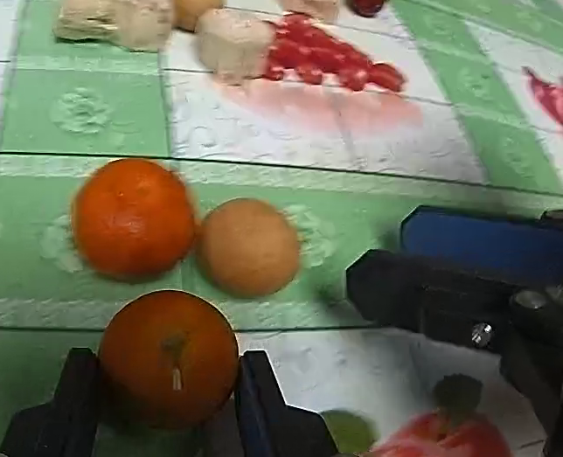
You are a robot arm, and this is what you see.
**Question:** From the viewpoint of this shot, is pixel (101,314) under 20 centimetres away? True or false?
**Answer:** true

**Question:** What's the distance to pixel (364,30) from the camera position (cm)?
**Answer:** 26.2 centimetres

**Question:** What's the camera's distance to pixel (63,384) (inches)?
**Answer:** 3.8 inches

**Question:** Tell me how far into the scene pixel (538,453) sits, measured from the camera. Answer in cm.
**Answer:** 15.4 centimetres

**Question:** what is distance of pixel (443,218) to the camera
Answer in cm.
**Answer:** 15.6 centimetres

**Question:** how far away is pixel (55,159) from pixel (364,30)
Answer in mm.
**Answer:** 175 millimetres

